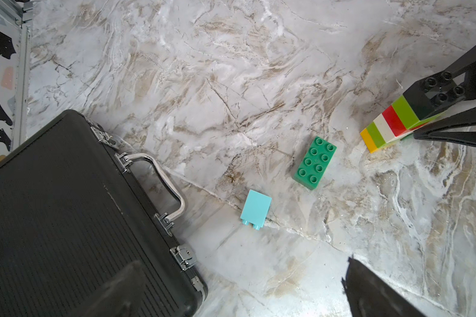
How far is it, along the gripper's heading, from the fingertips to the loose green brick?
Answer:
0.182m
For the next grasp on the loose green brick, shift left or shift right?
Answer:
Right
